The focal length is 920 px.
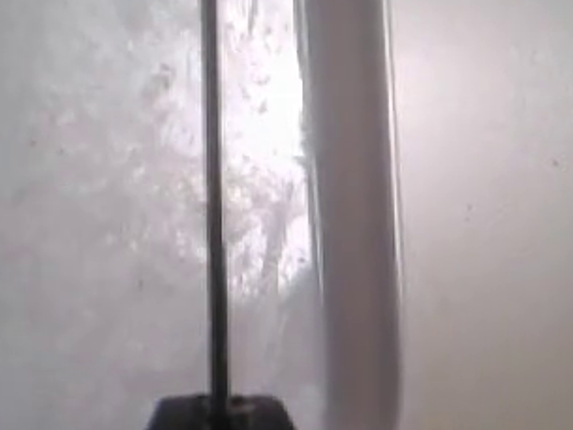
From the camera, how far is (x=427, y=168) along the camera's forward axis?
24.1cm

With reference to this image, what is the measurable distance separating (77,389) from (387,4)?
0.359 feet

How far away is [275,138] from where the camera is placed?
184 mm

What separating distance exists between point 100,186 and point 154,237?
15 mm

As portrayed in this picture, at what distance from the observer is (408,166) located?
0.761 feet

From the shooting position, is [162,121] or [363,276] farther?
[363,276]

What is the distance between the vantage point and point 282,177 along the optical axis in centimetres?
18.6

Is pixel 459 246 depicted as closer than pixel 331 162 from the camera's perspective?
No

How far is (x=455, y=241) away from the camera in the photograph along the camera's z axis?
25.7 cm

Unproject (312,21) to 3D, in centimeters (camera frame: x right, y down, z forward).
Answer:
(0.5, -4.0, 19.2)

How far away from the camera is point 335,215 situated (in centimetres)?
20.1

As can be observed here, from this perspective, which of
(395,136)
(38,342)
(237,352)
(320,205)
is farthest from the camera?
(395,136)

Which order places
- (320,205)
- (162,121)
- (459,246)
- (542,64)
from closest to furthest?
(162,121) < (320,205) < (459,246) < (542,64)

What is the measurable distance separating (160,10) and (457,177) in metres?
0.125

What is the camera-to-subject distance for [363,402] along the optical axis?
8.45 inches

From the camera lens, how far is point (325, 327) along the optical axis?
202 mm

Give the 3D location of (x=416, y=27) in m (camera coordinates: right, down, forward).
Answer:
(0.032, -0.046, 0.232)

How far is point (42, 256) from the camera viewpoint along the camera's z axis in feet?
0.442

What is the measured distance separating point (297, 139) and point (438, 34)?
0.071 m

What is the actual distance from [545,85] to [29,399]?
0.225 meters

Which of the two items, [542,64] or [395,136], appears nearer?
[395,136]

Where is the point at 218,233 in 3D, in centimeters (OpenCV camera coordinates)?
(-1.2, 0.3, 17.0)
